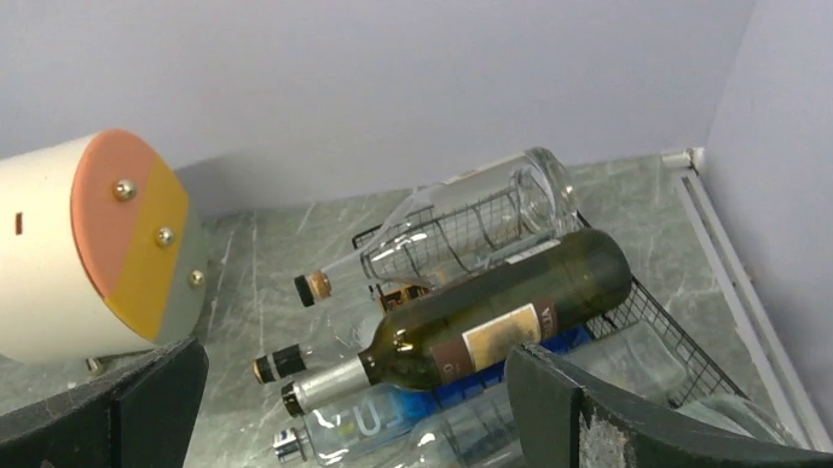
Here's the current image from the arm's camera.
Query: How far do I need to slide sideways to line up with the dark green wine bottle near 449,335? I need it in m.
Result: Just about 0.062 m to the right.
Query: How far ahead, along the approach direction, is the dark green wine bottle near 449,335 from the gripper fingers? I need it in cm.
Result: Approx. 14.9 cm.
